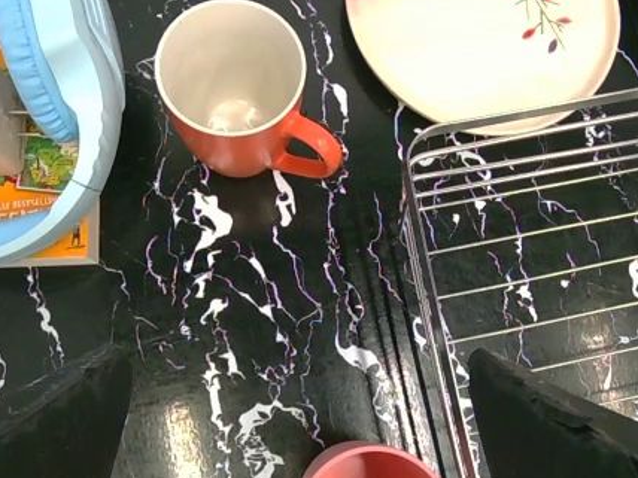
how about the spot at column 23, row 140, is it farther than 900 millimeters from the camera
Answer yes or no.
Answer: No.
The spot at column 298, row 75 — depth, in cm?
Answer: Estimated at 33.0 centimeters.
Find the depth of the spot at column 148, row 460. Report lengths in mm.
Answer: About 365 millimeters.
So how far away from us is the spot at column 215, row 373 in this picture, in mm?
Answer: Roughly 381 millimeters from the viewpoint.
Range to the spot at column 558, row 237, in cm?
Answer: The camera is 42.3 centimeters from the spot at column 558, row 237.
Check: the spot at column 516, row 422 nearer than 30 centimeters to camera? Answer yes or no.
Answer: Yes.
